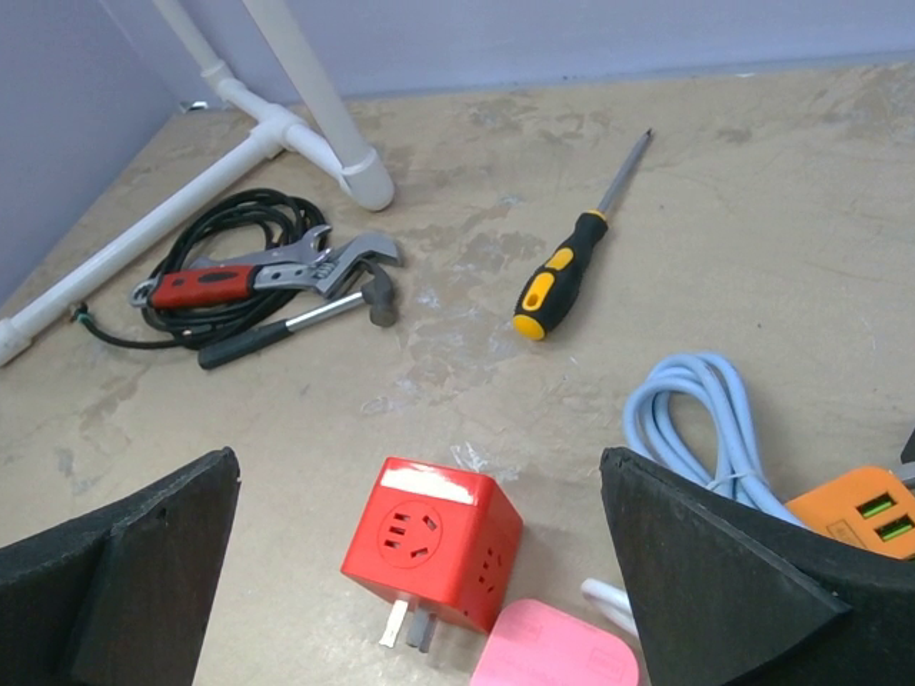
How far off is the pink block seen at <548, 649> from the hand's fingertips? [m] 0.166 m
How far ahead along the tool axis is the red cube socket from the TCP? [m] 0.036 m
What's the along-axis gap between the gripper tips and the orange USB hub seen at <864, 510>? [m] 0.034 m
What direction, left or right, puts the gripper in line with the orange USB hub seen at <864, 510>? right
Compute the lateral displacement of the red cube socket from the center of the fingertips. [m] right 0.003 m
